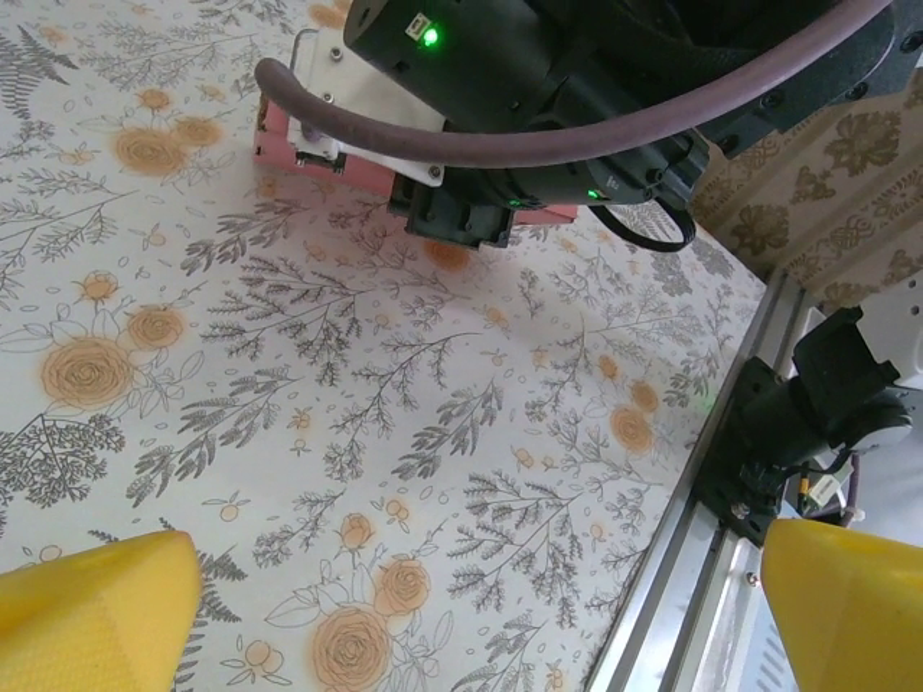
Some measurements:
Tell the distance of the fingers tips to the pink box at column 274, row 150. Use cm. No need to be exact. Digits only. 37
